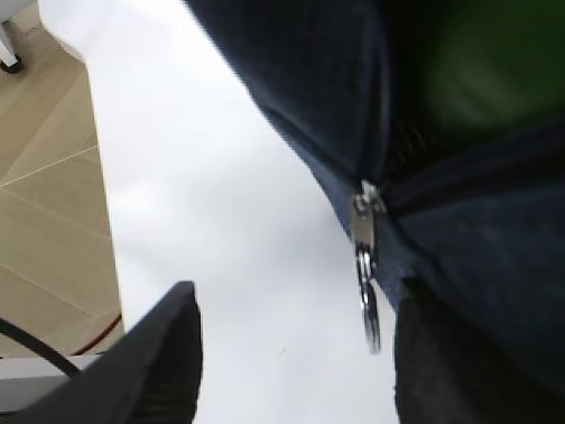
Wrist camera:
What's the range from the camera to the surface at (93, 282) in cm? 109.8 cm.
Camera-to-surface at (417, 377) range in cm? 10.1 cm.
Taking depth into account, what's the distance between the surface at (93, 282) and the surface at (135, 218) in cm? 90.3 cm.
